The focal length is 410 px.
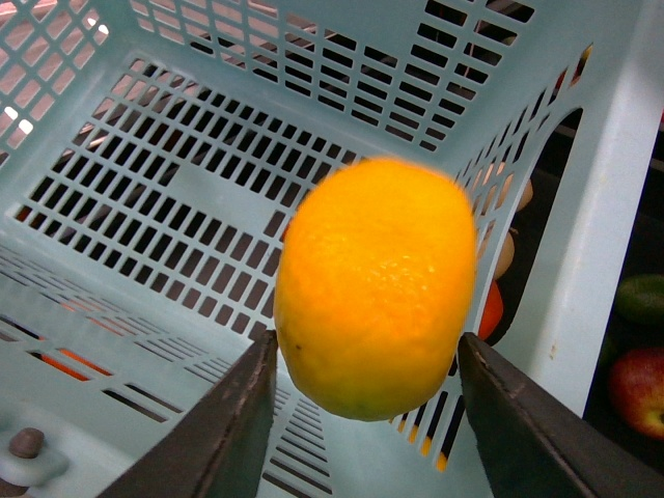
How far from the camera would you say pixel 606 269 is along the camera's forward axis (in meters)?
0.124

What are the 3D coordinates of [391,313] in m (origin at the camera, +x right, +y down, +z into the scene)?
(0.012, 0.012, 0.086)

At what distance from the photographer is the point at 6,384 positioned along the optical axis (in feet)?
0.404

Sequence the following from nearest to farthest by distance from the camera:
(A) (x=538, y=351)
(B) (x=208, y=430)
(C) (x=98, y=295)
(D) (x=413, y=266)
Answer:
(B) (x=208, y=430), (D) (x=413, y=266), (A) (x=538, y=351), (C) (x=98, y=295)

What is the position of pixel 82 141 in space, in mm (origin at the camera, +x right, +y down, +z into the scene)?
(-211, -95, 346)

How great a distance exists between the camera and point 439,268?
0.092 meters

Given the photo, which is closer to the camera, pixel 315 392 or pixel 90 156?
pixel 315 392

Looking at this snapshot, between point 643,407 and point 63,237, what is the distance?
52.2 cm

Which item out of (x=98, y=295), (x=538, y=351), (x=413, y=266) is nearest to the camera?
(x=413, y=266)

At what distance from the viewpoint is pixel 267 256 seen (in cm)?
33.5

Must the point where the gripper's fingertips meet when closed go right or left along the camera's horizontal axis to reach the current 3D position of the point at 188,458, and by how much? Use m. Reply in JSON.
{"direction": "left", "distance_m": 0.031}

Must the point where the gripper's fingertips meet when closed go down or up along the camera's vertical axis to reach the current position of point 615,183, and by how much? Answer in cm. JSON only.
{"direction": "up", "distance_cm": 4.6}

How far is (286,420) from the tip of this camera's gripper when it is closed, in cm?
14.8

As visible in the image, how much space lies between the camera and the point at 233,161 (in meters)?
0.360

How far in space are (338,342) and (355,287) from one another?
0.012 m

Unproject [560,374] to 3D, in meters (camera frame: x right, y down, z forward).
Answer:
(0.063, 0.033, 0.112)

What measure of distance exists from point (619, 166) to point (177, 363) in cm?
22.1

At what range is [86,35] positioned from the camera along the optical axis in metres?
0.328

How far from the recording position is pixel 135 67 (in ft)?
1.200

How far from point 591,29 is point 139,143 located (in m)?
0.325

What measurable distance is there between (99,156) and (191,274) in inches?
4.96

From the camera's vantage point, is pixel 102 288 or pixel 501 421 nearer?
pixel 501 421

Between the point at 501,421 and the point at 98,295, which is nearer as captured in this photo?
the point at 501,421

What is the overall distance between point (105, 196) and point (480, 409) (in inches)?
13.36

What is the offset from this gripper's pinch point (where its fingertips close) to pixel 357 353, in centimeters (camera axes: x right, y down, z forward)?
(-0.3, -0.2, -1.3)

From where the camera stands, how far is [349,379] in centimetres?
8.9

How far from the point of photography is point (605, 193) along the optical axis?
0.132m
